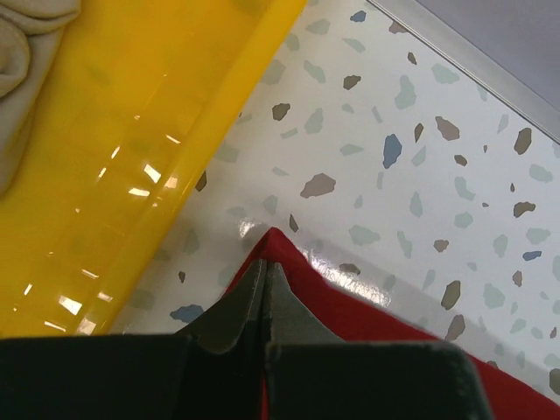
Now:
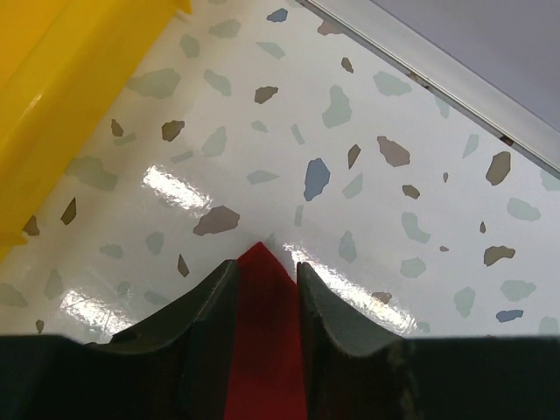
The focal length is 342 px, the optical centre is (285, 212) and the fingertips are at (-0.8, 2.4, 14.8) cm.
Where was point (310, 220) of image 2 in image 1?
[388, 184]
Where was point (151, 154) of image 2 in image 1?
[265, 131]
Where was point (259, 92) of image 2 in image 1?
[346, 80]
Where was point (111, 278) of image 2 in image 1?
[237, 236]
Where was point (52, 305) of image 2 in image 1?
[190, 259]
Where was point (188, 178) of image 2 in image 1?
[294, 151]
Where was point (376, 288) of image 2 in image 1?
[438, 236]
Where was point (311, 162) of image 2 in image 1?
[388, 137]
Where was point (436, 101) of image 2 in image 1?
[477, 88]
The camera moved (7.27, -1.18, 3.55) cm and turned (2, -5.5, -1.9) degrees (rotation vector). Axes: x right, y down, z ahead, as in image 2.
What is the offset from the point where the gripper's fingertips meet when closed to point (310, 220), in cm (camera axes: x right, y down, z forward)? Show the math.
Same point in image 1: (388, 184)
Lens distortion: small
With the camera's turn undone = (388, 184) rotated by (-2, 5.5, 1.9) degrees = (425, 199)
Shift in x = 425 - 310 = 115 px
Pixels from centre = 425 - 285 = 140 px
Depth = (focal length · move right - pixels from centre · move ahead) / shift = (342 · 7.27 - 140 · 3.55) / 115 = (2486.34 - 497) / 115 = 1989.34 / 115 = 17.3 cm
Right of the camera = (x - centre x) · depth / focal length = (310 - 285) · 17.3 / 342 = 1.3 cm
Down from the camera = (y - centre y) · depth / focal length = (220 - 212) · 17.3 / 342 = 0.4 cm
From the fingertips = (right, down, depth) - fingertips = (1.3, 0.4, 17.3) - (-0.8, 2.4, 14.8) = (2.1, -2.0, 2.5) cm
Between the fingers? no
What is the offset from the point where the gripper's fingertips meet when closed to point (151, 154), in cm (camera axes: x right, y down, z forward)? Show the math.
Same point in image 1: (265, 131)
Lens distortion: small
With the camera's turn undone = (265, 131) rotated by (-2, 5.5, 1.9) degrees = (300, 143)
Shift in x = 300 - 151 = 149 px
Pixels from centre = 300 - 285 = 15 px
Depth = (focal length · move right - pixels from centre · move ahead) / shift = (342 · 7.27 - 15 · 3.55) / 149 = (2486.34 - 53.25) / 149 = 2433.09 / 149 = 16.3 cm
Right of the camera = (x - centre x) · depth / focal length = (151 - 285) · 16.3 / 342 = -6.4 cm
Down from the camera = (y - centre y) · depth / focal length = (154 - 212) · 16.3 / 342 = -2.8 cm
From the fingertips = (right, down, depth) - fingertips = (-6.4, -2.8, 16.3) - (-0.8, 2.4, 14.8) = (-5.6, -5.2, 1.5) cm
Between the fingers? no
